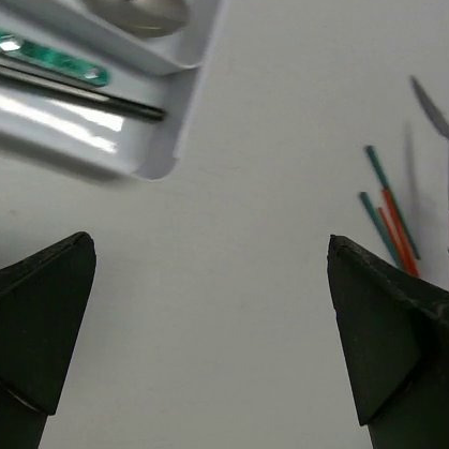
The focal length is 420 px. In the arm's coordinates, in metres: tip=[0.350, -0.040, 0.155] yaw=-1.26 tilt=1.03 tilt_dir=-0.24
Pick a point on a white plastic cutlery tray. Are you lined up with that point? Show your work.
White plastic cutlery tray: pixel (154, 73)
Spot straight below the gripper: (67, 211)
Gap right in the picture ~ 0.053 m
Gap up in the picture ~ 0.088 m
Picture right, in the arm's axes = (cos(yaw), sin(yaw)) = (cos(-1.26), sin(-1.26)) = (0.306, -0.952)
Picture up, in the arm's axes = (-sin(yaw), cos(yaw)) = (0.952, 0.306)
Move = gap right * picture right + gap up * picture up = 0.053 * (0.306, -0.952) + 0.088 * (0.952, 0.306) = (0.100, -0.024) m
New position = tip + move = (0.350, -0.040) + (0.100, -0.024) = (0.450, -0.064) m
Distance to move = sqrt(0.100**2 + (-0.024)**2) = 0.103 m
Lined up (within 0.02 m)? 0.103 >= 0.02, so no
